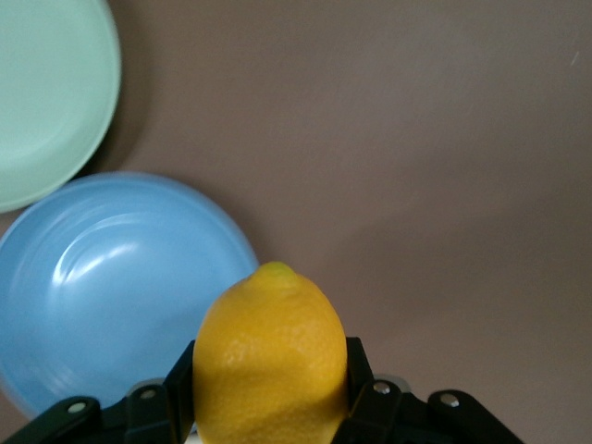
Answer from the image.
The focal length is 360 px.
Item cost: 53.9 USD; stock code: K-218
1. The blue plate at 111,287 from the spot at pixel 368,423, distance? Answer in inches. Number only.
9.7
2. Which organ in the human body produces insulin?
The pancreas
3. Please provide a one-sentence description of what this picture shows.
A black gripper holds a yellow lemon above a brownish surface on which a blue plate and a mint green plate are placed.
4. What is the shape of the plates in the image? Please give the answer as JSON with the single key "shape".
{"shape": "round"}
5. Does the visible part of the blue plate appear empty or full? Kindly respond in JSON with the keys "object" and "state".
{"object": "blue plate", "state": "empty"}
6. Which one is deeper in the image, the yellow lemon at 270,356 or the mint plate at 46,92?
mint plate
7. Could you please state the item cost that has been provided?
The item cost is 53.9 USD.
